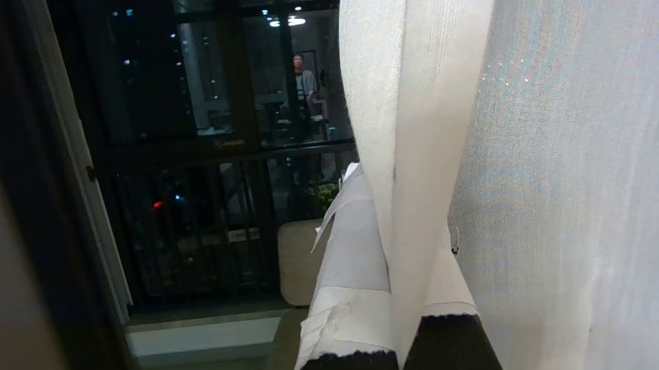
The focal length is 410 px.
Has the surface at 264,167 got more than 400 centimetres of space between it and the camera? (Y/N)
N
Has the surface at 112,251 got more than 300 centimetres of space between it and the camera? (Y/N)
N
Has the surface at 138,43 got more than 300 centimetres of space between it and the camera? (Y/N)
N
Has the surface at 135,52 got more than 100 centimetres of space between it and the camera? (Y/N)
Y
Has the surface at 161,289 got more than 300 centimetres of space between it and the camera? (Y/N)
N
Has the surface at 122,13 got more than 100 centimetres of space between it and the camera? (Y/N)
Y
